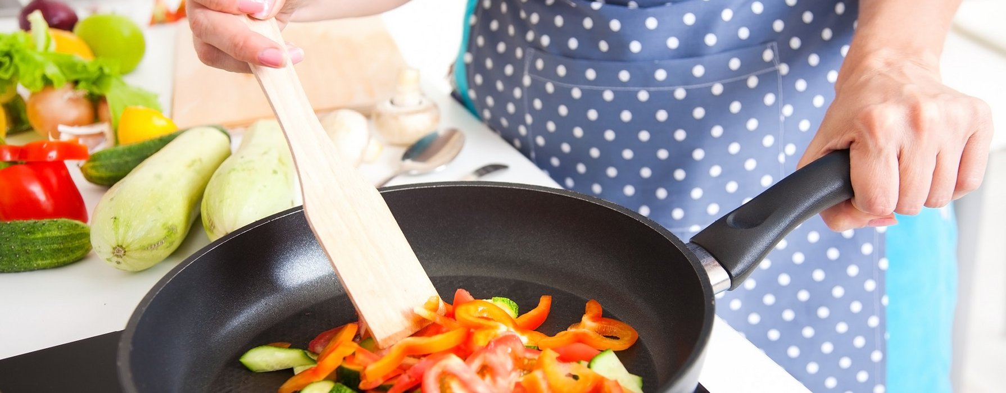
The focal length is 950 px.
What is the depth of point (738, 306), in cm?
69.6
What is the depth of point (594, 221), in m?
0.534
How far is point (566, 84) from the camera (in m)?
0.674
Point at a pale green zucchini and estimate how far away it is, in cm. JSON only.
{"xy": [157, 201], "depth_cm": 55.7}
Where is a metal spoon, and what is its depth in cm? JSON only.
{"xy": [429, 154], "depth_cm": 69.1}
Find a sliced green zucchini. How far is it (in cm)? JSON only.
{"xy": [275, 358], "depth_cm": 47.8}
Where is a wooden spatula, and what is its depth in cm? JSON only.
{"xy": [346, 214], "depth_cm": 47.9}
